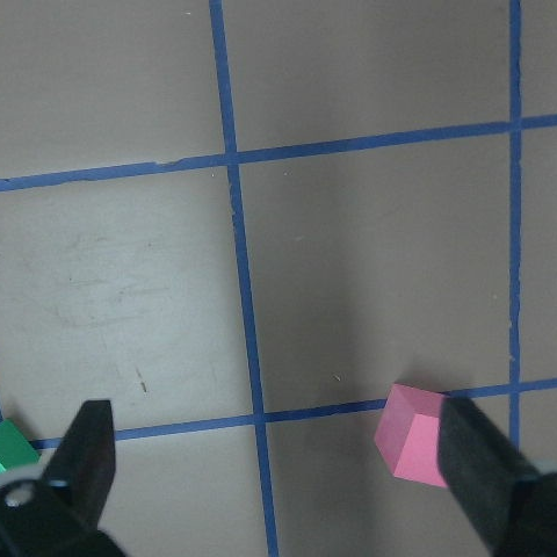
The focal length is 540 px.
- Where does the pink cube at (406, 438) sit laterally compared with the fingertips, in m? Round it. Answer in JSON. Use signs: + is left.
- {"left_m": -0.12}
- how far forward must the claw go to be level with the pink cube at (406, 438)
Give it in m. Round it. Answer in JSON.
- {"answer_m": 0.26}
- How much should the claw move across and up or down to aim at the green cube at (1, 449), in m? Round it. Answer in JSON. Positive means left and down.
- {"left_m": 0.22, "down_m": 0.17}
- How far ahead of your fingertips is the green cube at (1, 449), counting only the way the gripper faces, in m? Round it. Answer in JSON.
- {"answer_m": 0.27}
